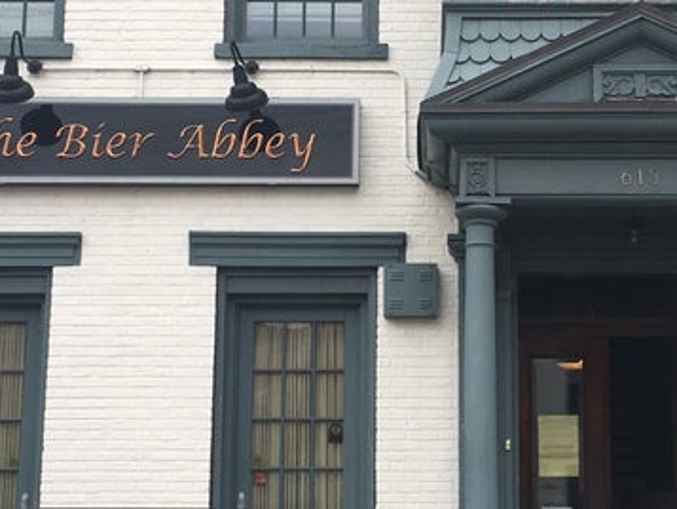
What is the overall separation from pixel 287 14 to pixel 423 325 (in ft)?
8.47

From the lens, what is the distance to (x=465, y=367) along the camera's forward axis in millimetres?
7628

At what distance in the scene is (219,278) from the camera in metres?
8.81

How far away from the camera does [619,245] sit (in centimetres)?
870

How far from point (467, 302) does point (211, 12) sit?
307 centimetres

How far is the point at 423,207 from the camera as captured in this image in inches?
345

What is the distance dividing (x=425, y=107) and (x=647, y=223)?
2.12 meters

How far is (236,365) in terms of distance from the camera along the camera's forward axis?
886 cm

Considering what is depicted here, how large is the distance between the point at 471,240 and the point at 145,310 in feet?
8.03

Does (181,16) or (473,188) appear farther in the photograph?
(181,16)

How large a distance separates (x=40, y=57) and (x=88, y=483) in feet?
9.90

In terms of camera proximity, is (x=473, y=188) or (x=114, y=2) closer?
(x=473, y=188)

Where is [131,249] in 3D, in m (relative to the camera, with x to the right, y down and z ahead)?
(-1.43, -0.03, 8.83)

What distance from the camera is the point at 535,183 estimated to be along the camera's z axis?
25.0 ft

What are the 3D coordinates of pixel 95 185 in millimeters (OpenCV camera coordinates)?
(-1687, -483, 8880)

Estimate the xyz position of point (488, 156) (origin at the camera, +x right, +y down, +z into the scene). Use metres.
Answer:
(0.92, -0.60, 7.67)

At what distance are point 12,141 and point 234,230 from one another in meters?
1.69

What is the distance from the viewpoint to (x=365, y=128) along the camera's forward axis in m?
8.91

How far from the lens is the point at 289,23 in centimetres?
935

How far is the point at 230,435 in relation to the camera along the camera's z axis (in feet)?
28.8
